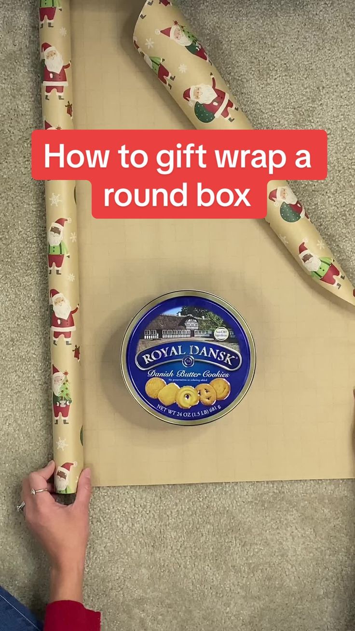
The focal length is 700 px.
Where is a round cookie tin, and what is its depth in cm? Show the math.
Position in the image: (188, 358)
Edges: (122, 368), (254, 348)
Apparent span = √((254 − 122)² + (368 − 348)²) = 134 px
Actual span ≈ 19.3 cm
Distance from the camera = focal length × actual span / apparent span = 700 × 19.3 / 134 = 100.8 cm
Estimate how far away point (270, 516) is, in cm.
109.2
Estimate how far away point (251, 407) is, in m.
1.086
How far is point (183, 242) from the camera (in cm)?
108.8
